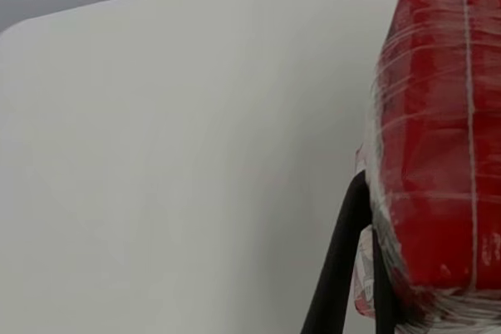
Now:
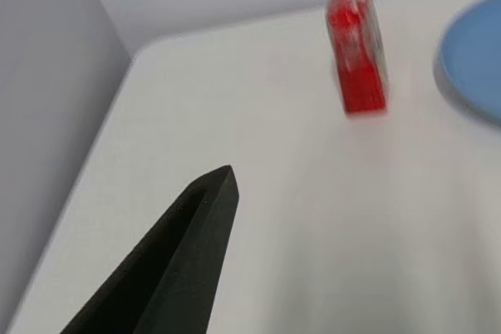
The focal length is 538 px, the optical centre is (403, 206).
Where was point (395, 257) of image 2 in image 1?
out of view
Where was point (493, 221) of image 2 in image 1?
out of view
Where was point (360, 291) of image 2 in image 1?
out of view
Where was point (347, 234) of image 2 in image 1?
out of view
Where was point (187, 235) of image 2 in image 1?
on the gripper
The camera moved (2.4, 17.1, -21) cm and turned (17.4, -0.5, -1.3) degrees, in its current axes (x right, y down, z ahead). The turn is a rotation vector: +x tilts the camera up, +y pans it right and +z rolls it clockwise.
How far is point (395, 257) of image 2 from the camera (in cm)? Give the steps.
Same point in image 1: out of view, so can't triangulate
Depth ≈ 32.4 cm
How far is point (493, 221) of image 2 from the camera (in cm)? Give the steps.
Same point in image 1: out of view, so can't triangulate
Depth ≈ 33.1 cm
